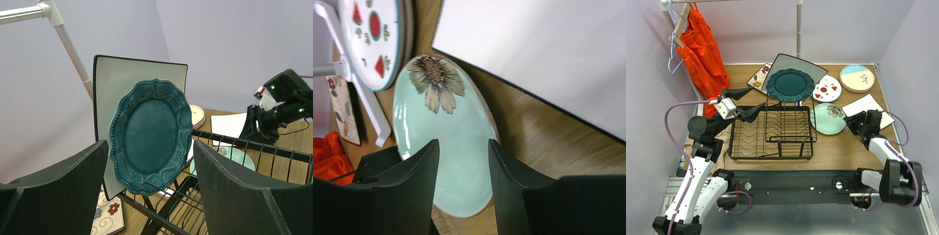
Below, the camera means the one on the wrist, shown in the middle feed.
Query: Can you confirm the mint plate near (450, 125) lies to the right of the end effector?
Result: No.
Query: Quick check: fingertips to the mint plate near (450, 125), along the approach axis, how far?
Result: 0.059 meters.
